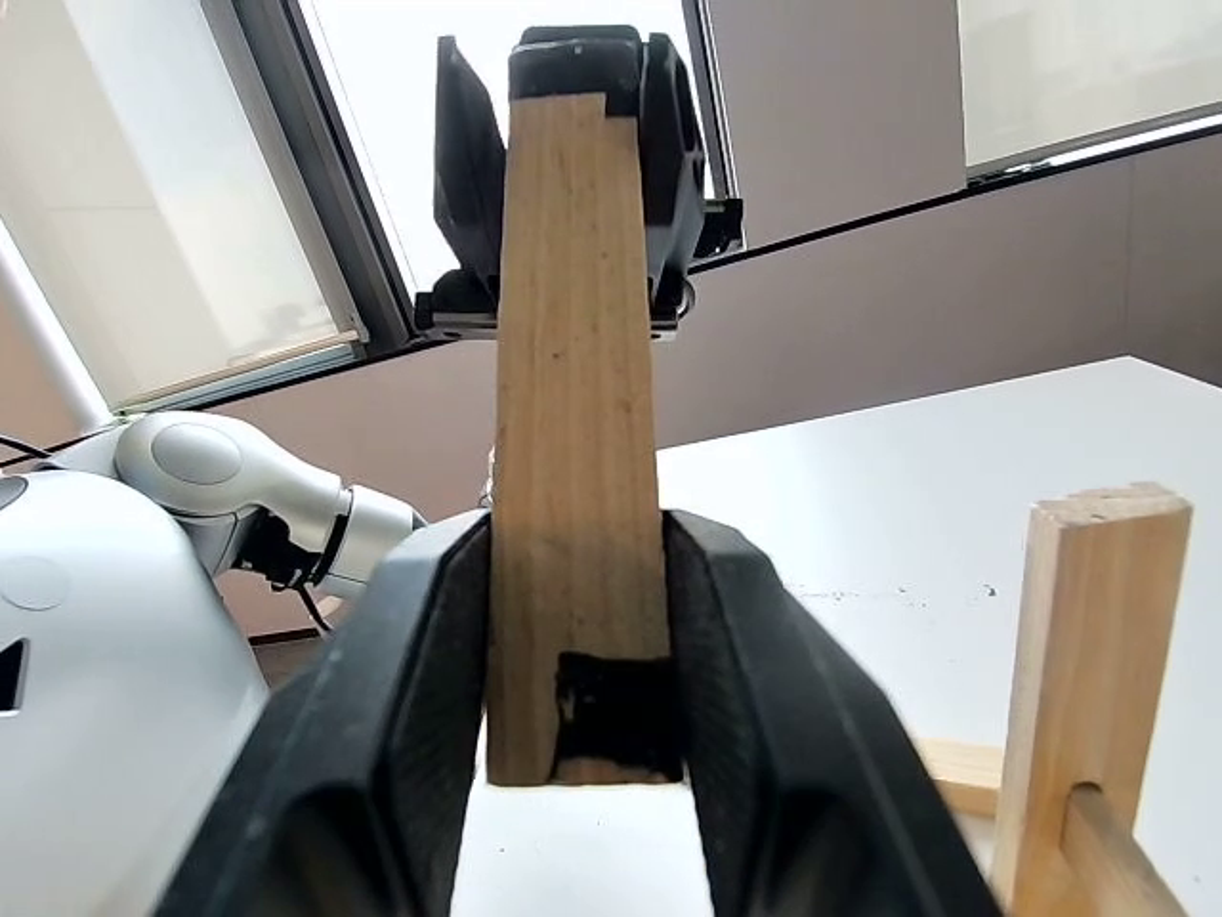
the wooden leg located at <579, 587> depth estimate	3.7 inches.
the wooden leg located at <579, 587> span across	1.1 inches.
